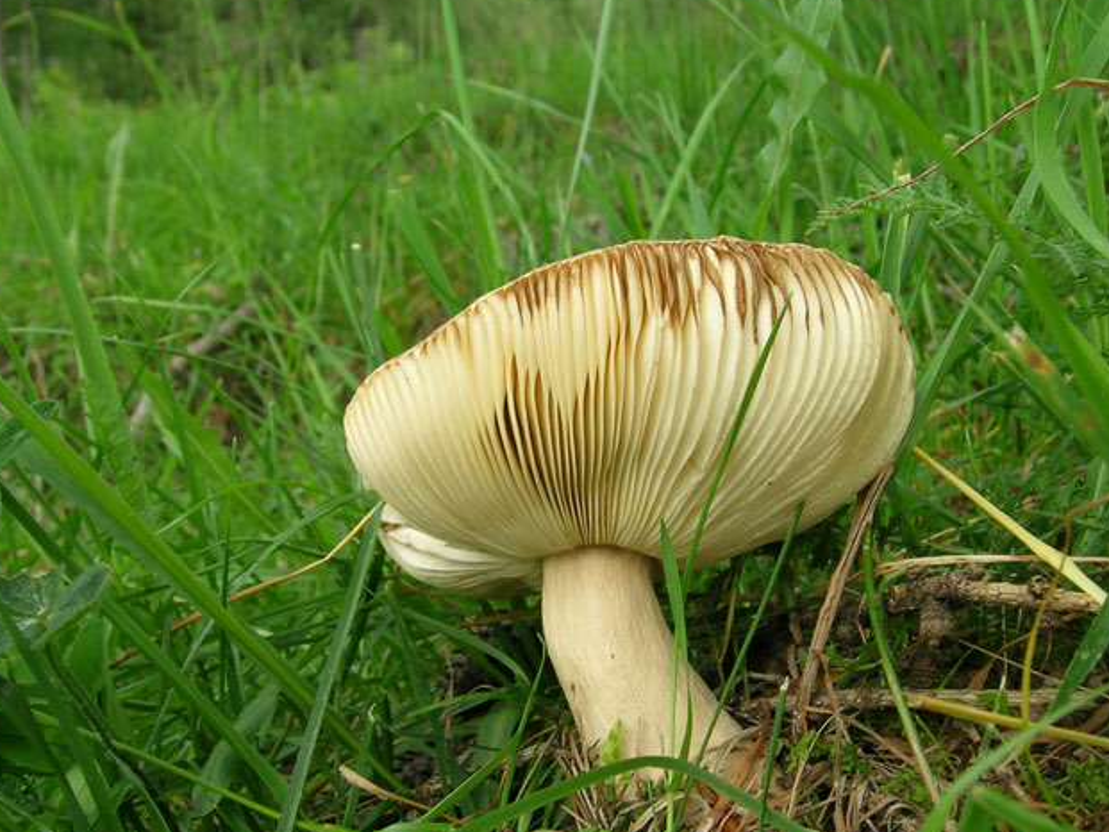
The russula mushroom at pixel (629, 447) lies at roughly 7 inches from the camera.
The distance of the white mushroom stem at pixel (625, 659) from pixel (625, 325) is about 3 inches.
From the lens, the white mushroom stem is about 8 inches away.
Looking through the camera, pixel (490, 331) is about 6 inches away.
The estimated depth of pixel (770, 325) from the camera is 6 inches.
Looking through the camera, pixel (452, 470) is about 7 inches away.
